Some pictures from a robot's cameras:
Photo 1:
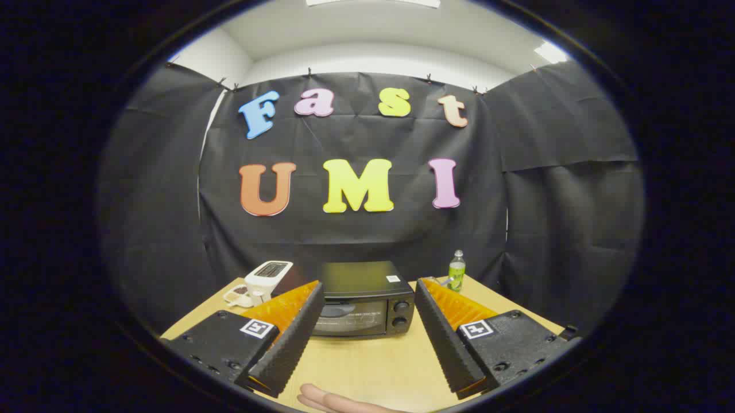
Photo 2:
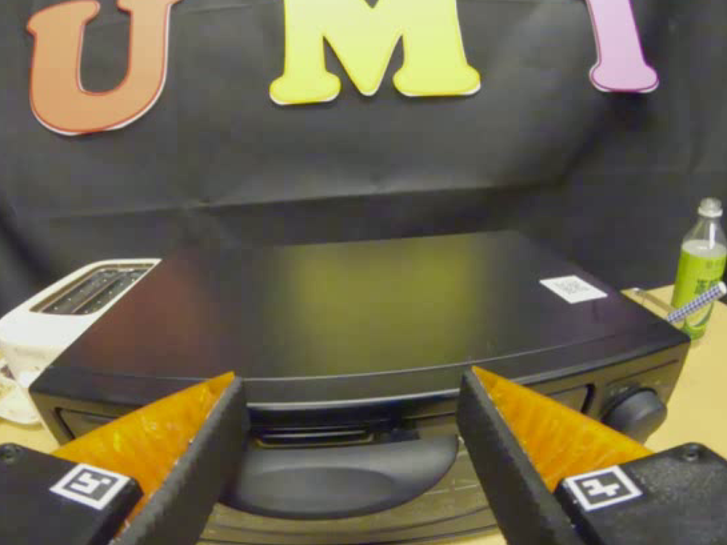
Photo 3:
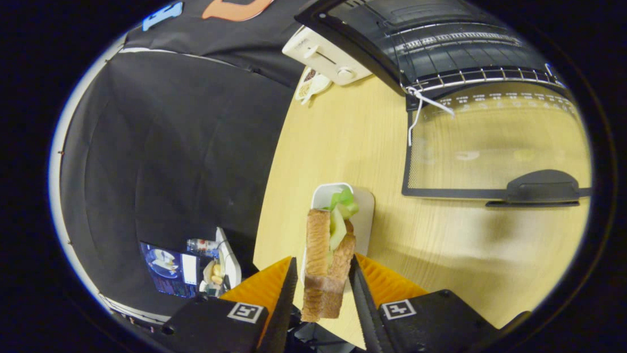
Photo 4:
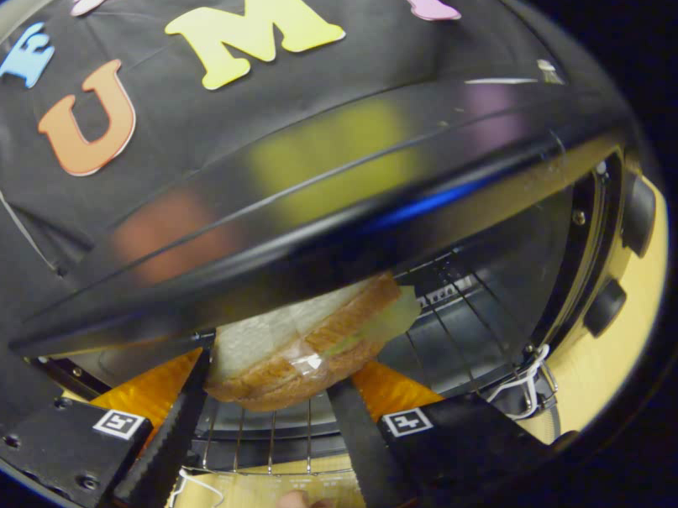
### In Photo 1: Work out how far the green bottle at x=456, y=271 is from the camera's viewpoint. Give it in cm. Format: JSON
{"answer_cm": 54.1}

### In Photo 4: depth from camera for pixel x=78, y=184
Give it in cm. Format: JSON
{"answer_cm": 41.4}

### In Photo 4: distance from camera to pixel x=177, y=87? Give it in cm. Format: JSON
{"answer_cm": 39.2}

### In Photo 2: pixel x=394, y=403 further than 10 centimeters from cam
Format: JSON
{"answer": true}

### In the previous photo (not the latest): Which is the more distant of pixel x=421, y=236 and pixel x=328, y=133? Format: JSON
{"answer": "pixel x=328, y=133"}

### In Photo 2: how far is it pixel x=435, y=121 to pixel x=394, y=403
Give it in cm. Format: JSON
{"answer_cm": 57.1}

